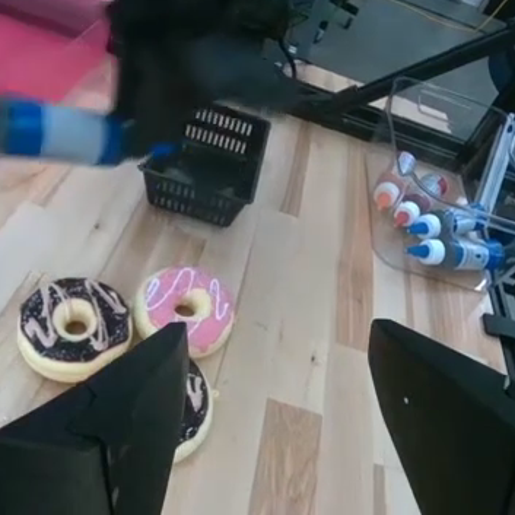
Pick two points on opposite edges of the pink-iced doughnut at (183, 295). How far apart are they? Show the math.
Real size ~ 8.0 cm
Opposite edges: (139, 290), (230, 328)
Apparent size = sqrt((230 - 139)**2 + (328 - 290)**2) = 99 px
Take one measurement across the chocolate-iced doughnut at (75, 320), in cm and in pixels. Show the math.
Real size ~ 7.9 cm
Opposite edges: (24, 359), (119, 296)
Apparent size = sqrt((119 - 24)**2 + (359 - 296)**2) = 114 px
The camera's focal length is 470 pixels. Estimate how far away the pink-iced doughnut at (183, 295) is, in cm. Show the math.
Depth = focal length * real size / apparent size = 470 * 8.0 / 99 = 38.0 cm
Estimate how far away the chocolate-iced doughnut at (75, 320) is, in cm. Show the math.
Depth = focal length * real size / apparent size = 470 * 7.9 / 114 = 32.6 cm
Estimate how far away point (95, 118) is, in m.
0.29
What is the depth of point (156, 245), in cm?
45.5
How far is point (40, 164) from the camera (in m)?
0.49
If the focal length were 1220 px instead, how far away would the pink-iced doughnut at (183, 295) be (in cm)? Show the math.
Depth = focal length * real size / apparent size = 1220 * 8.0 / 99 = 98.6 cm
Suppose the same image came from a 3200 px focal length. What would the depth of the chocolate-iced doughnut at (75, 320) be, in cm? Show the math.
Depth = focal length * real size / apparent size = 3200 * 7.9 / 114 = 221.8 cm
